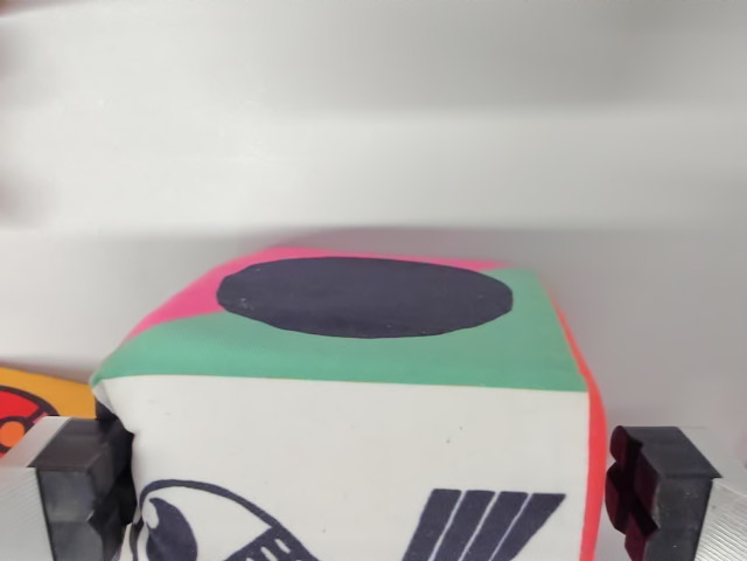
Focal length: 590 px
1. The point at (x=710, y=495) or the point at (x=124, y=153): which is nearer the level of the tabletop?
The point at (x=124, y=153)
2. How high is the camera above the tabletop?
~0.157 m
